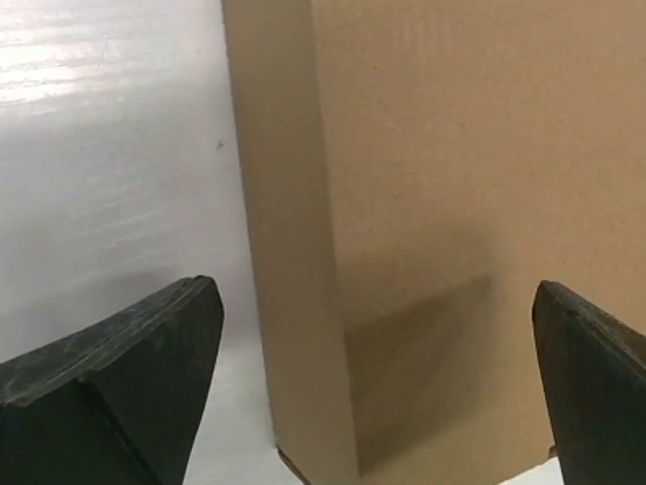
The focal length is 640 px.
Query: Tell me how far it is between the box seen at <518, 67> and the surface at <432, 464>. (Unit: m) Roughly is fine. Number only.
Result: 0.11
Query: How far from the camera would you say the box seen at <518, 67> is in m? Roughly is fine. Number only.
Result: 0.16
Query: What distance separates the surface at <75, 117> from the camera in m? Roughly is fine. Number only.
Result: 0.17
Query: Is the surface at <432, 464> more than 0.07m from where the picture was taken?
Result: yep
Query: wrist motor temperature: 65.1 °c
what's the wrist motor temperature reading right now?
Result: the wrist motor is at 65.1 °c.
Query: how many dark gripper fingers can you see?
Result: there are two dark gripper fingers.
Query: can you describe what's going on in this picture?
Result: a plain brown cardboard box sits on a pale, shiny surface, seen from close up. dark gripper parts show near the bottom of the view, and a shadow falls across the box.
